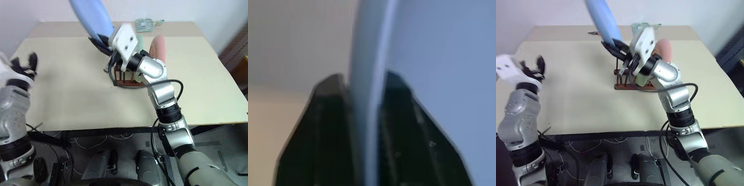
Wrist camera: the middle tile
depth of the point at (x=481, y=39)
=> The camera is 161 mm from the point at (x=481, y=39).
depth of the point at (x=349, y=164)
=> The camera is 63 mm from the point at (x=349, y=164).
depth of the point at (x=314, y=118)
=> The camera is 69 mm from the point at (x=314, y=118).
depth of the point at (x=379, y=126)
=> The camera is 69 mm from the point at (x=379, y=126).
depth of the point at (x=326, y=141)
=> The camera is 65 mm from the point at (x=326, y=141).
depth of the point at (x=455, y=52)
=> The camera is 140 mm from the point at (x=455, y=52).
